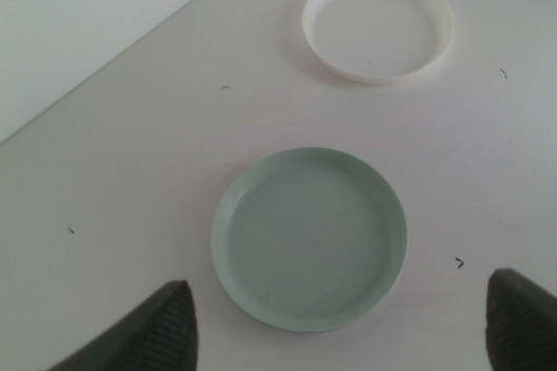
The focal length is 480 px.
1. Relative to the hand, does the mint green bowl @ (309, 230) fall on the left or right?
left
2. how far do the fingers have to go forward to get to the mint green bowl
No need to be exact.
around 338 millimeters
